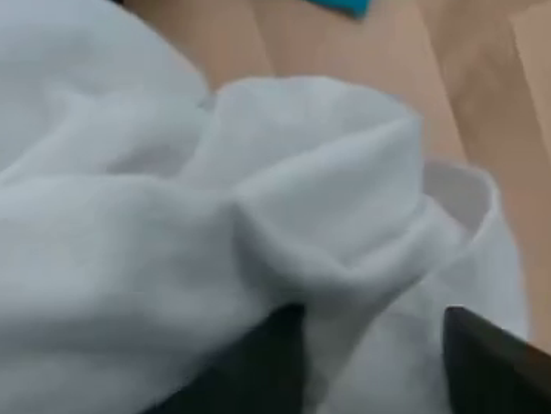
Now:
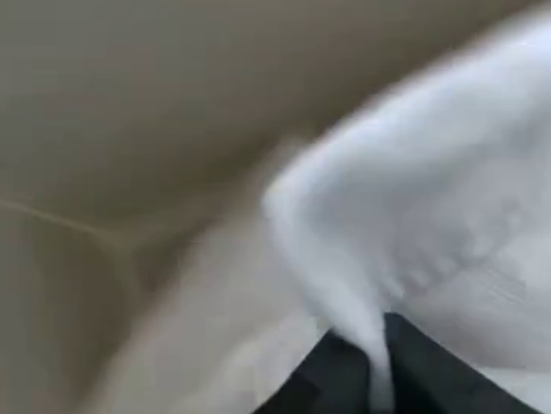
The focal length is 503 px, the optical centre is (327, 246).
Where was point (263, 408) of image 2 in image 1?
on the gripper
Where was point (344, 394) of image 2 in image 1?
on the gripper
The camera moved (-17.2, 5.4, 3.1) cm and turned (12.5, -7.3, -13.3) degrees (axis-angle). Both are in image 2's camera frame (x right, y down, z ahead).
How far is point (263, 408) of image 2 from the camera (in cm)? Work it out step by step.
In image 1: it moves with the camera, so can't triangulate
Depth by eye ≈ 6.2 cm
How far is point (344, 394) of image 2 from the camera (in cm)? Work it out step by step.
In image 1: it moves with the camera, so can't triangulate
Depth by eye ≈ 6.6 cm
